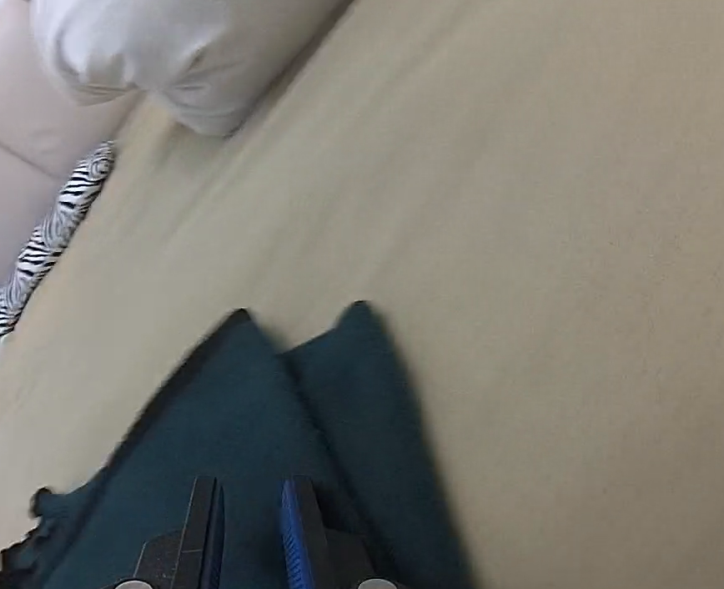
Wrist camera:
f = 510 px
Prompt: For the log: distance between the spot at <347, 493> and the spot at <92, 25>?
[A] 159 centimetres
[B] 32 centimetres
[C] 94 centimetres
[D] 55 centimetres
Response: [B]

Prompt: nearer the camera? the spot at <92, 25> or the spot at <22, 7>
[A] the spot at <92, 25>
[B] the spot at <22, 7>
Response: [A]

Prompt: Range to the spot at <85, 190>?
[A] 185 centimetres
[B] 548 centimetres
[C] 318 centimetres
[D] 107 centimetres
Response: [D]

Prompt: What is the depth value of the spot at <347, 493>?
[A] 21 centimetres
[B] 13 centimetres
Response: [B]

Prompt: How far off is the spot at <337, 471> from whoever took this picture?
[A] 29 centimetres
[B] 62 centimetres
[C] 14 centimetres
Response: [C]

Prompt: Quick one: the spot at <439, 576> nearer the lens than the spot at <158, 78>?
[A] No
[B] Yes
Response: [B]

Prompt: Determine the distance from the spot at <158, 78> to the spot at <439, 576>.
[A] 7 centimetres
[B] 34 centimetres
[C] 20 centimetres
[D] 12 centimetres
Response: [B]

